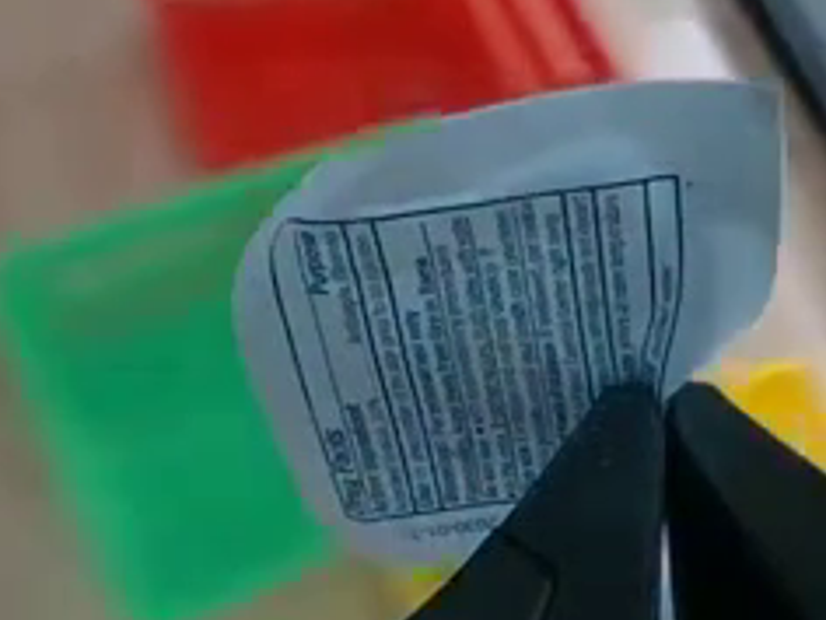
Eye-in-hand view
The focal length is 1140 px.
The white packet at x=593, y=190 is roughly 0.031 m across.
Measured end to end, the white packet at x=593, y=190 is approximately 0.058 m.
